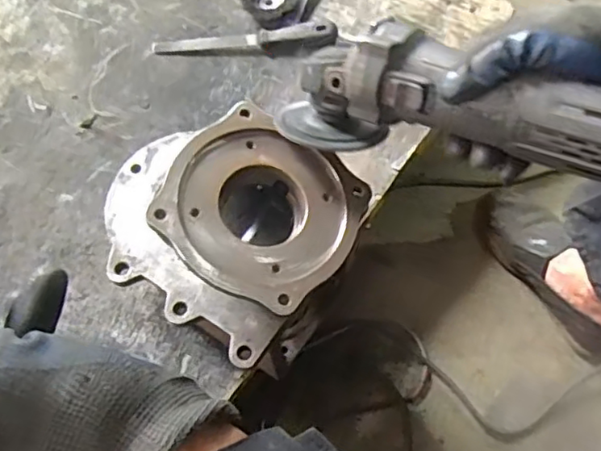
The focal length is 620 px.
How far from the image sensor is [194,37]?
928mm

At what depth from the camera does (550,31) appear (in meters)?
0.39

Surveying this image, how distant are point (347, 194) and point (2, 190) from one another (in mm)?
524

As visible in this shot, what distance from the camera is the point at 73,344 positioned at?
0.23 meters

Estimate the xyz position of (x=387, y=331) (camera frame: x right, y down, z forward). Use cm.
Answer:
(11.9, 14.4, 83.0)

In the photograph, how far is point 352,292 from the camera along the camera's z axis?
2.793ft

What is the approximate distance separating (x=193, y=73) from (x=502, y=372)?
596 mm

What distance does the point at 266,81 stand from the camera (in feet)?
2.86

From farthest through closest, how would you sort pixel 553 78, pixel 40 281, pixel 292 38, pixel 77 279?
pixel 292 38 → pixel 77 279 → pixel 553 78 → pixel 40 281

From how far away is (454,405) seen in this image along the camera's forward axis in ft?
2.58

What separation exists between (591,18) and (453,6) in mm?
537

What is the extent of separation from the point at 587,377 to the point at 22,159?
80.6 cm

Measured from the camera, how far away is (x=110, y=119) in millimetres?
859

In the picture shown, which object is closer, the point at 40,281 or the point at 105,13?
the point at 40,281

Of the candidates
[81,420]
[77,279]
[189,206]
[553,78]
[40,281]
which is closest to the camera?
[81,420]

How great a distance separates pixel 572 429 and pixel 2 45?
0.96 m

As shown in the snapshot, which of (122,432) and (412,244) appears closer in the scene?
(122,432)

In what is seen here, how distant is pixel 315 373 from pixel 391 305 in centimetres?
14.3

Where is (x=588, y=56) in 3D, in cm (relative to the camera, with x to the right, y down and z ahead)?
(18.2, -10.7, 39.4)

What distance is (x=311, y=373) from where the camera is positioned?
2.656 ft

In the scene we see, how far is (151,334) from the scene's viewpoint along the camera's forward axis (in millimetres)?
713

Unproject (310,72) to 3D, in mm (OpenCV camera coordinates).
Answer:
(8, -120, 491)

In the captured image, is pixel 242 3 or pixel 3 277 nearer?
pixel 3 277
